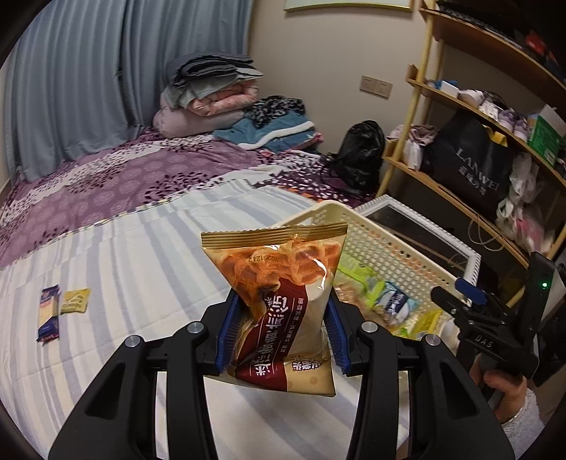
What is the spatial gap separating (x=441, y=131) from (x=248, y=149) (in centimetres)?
92.0

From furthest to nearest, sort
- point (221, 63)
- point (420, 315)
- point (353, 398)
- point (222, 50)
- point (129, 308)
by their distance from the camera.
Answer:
point (222, 50), point (221, 63), point (420, 315), point (129, 308), point (353, 398)

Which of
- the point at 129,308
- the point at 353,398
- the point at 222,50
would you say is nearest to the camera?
the point at 353,398

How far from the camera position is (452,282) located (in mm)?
254

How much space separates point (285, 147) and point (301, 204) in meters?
0.697

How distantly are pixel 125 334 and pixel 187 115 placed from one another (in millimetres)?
1245

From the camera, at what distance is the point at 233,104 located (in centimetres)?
115.4

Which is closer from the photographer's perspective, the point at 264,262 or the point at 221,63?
the point at 264,262

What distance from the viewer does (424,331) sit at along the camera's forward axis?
0.247 m

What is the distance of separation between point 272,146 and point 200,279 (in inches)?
37.31

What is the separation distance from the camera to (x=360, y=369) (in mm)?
64

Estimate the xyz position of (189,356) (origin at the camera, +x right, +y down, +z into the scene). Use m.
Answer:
(-0.031, 0.043, 0.061)

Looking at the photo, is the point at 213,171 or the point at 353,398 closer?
the point at 353,398

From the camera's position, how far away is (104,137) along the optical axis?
0.945 m

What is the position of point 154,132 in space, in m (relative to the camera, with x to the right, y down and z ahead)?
(-0.829, -0.657, 1.151)

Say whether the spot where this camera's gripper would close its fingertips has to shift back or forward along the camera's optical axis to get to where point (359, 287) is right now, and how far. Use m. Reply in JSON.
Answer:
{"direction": "forward", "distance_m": 0.179}

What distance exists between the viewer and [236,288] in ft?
0.320

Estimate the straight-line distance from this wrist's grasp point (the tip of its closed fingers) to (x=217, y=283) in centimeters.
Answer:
23.4

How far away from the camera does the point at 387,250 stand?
1.079ft

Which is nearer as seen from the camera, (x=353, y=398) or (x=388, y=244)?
(x=353, y=398)

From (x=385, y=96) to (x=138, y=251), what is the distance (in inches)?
45.76

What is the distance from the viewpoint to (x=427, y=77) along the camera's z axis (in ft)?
1.928

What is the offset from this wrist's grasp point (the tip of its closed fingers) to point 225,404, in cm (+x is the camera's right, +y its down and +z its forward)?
(-6.4, 16.7, 6.0)

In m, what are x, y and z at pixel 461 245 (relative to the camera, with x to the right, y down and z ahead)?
(0.571, 0.041, 0.509)

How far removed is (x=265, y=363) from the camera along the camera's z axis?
9.5 cm

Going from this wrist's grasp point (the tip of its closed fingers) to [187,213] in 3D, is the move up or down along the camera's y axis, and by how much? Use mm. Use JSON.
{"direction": "up", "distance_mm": 80}

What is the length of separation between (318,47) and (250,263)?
1.422m
